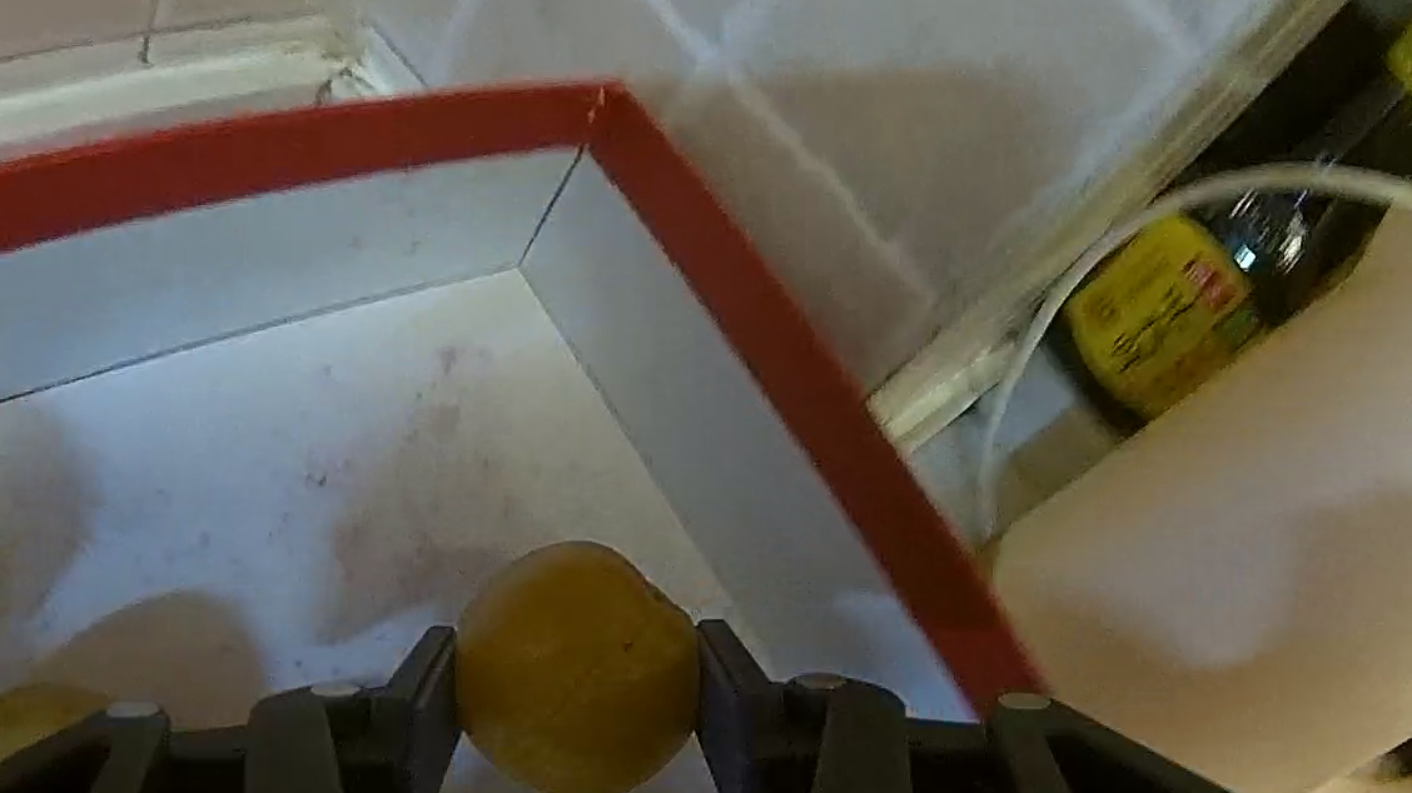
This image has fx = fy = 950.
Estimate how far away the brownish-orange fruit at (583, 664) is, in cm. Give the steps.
Real span ≈ 3.5 cm
Endpoints: (493, 763), (655, 587)
Apparent span = sqrt((655 - 493)^2 + (763 - 587)^2) = 239 px
Depth = focal length * real span / apparent span = 950 * 3.5 / 239 = 13.9 cm
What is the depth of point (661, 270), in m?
0.219
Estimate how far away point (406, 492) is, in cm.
21.3
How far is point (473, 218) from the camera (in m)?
0.227
